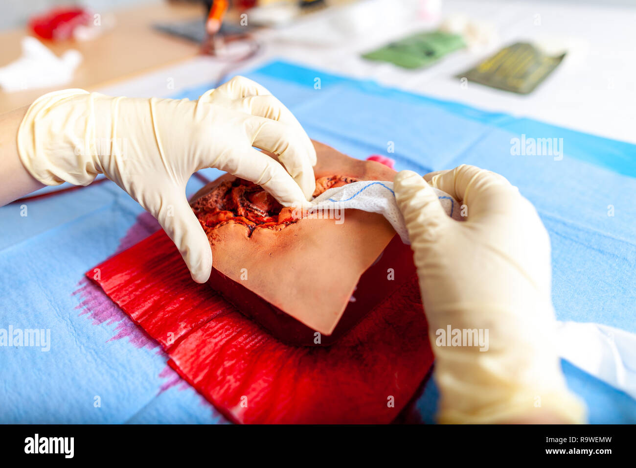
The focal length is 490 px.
| the white latex glove @ (170, 150)_width | 11 cm. |
